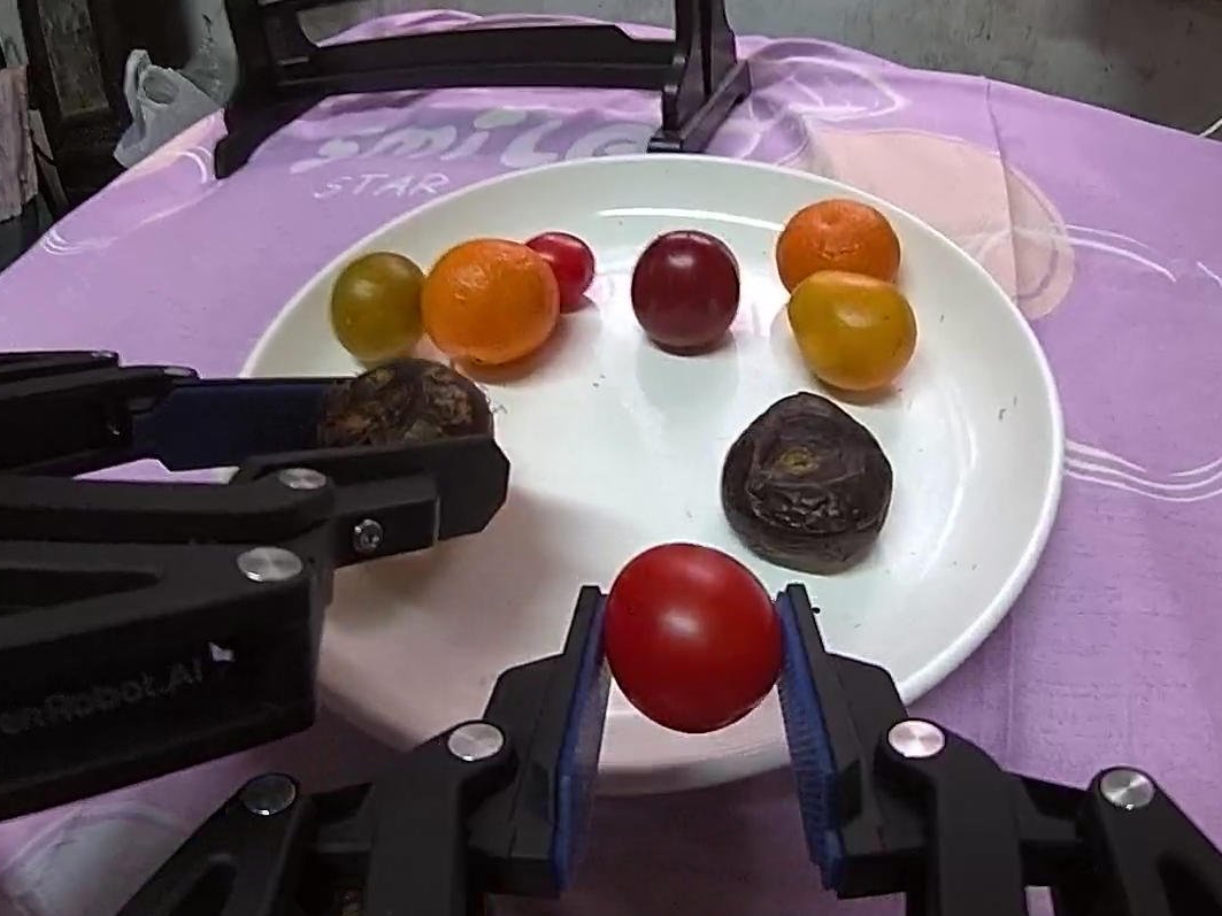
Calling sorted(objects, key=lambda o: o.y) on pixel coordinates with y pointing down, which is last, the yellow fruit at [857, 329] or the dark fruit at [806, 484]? the dark fruit
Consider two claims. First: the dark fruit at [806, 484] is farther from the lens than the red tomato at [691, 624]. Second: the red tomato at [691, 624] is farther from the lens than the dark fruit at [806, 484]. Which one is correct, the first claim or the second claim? the first claim
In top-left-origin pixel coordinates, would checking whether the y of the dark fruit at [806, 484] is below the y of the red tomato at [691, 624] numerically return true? yes
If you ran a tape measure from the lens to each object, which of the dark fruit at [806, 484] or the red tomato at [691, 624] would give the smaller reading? the red tomato
